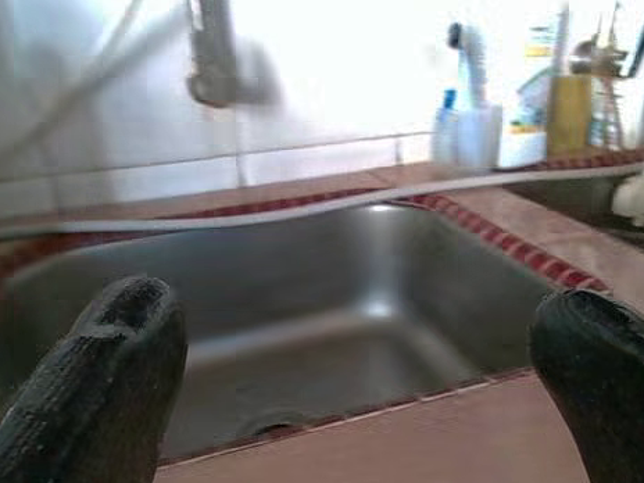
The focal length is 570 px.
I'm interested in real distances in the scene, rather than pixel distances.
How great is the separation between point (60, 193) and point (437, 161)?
1.278 feet

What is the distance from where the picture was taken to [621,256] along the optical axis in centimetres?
41.2

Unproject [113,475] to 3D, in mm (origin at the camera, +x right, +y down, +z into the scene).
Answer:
(-26, 29, 68)

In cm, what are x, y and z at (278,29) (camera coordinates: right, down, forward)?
(-4.5, -21.8, 58.9)

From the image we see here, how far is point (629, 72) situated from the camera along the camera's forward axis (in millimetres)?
660

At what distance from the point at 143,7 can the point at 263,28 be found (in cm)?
11.7

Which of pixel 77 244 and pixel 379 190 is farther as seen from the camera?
pixel 379 190

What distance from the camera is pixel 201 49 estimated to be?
0.507 metres

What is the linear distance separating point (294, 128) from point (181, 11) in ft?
0.535

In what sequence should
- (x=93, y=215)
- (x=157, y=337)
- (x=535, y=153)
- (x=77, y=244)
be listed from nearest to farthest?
(x=157, y=337) → (x=77, y=244) → (x=93, y=215) → (x=535, y=153)

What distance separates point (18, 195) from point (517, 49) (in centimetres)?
53.5

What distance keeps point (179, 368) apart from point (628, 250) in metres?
0.416

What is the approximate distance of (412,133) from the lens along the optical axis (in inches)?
26.68

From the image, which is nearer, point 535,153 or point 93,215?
point 93,215

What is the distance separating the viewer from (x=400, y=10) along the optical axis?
0.624 metres

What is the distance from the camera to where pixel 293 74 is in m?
0.609

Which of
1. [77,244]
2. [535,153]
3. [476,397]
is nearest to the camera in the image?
[476,397]

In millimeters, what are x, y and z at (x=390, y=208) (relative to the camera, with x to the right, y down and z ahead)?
(71, -33, 577)

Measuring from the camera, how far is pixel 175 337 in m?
0.094

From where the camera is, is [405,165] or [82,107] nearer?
[82,107]

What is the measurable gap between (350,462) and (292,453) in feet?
0.085

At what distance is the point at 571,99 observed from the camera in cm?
69.3

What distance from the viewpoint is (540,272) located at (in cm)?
41.5
